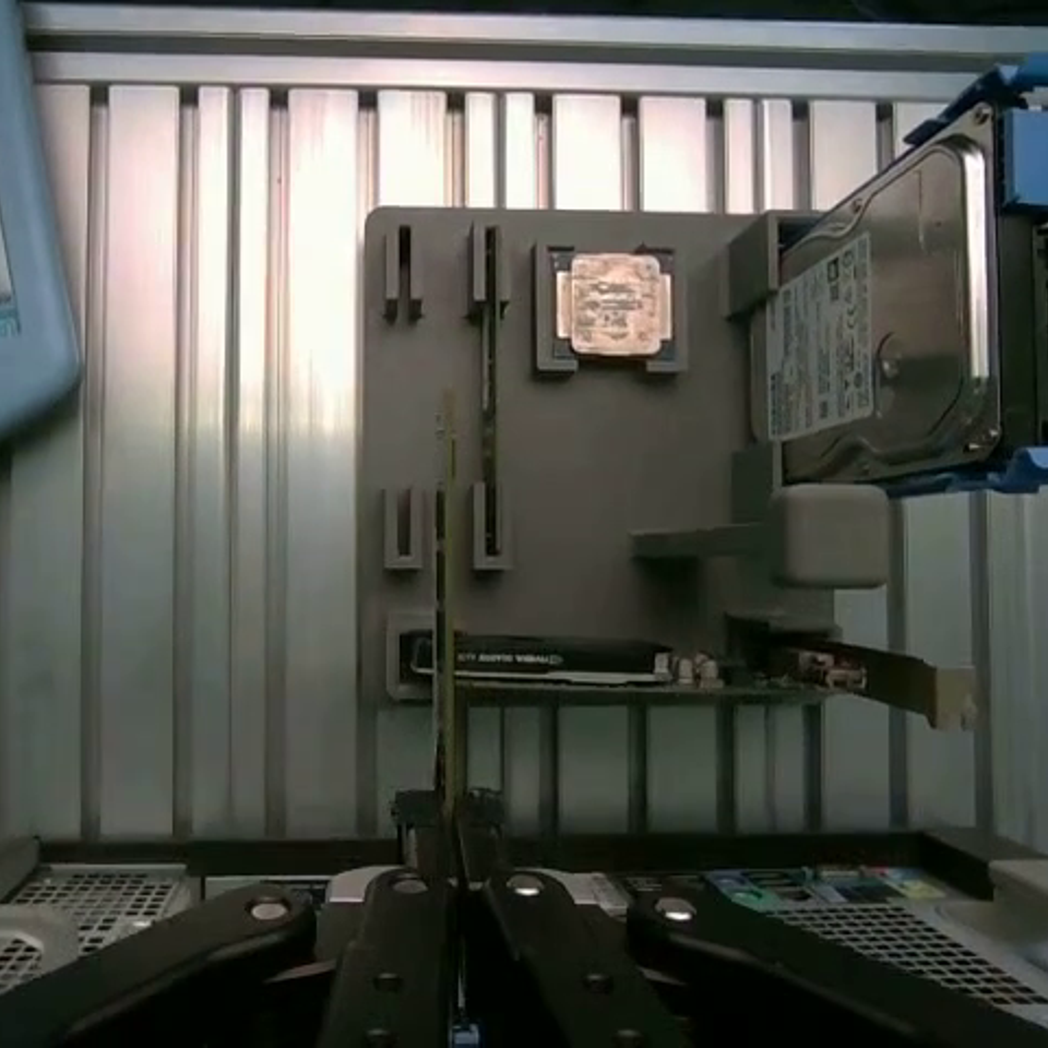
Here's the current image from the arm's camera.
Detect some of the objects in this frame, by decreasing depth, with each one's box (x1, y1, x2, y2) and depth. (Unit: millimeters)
CPU processor chip: [555, 251, 675, 360]; 363 mm
silver hard drive: [760, 114, 1002, 483]; 277 mm

